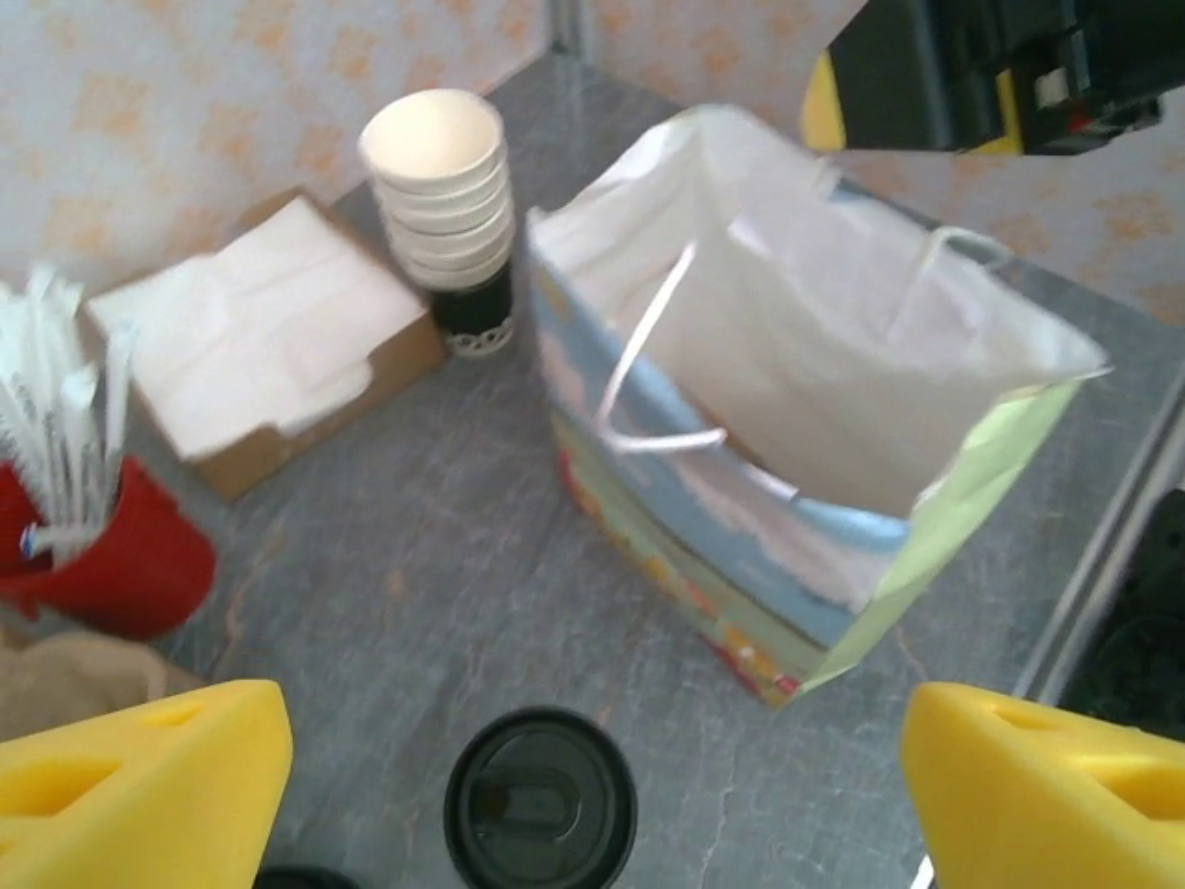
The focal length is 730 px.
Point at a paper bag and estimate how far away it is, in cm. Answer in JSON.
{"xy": [804, 389], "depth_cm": 40.9}
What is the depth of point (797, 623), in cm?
33.0
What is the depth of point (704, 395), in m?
0.513
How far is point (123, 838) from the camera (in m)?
0.063
